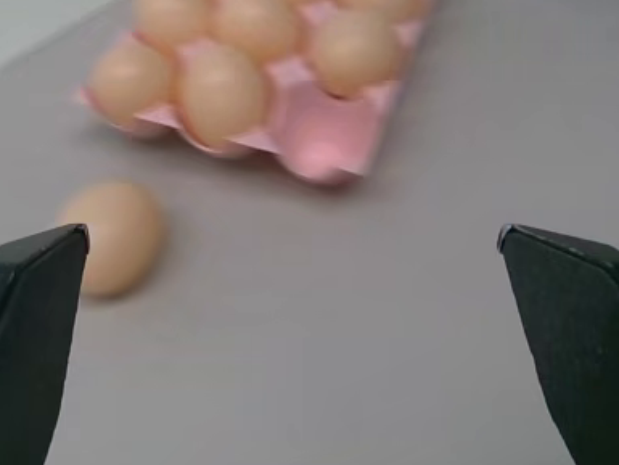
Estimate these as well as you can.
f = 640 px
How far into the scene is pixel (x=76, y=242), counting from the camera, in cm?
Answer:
9.3
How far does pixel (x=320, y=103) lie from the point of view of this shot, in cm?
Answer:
27.5
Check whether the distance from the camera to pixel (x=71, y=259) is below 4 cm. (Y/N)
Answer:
N
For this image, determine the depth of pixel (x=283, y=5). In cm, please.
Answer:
28.9
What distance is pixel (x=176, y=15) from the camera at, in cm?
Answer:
28.5
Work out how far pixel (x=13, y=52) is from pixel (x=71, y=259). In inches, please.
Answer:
11.8
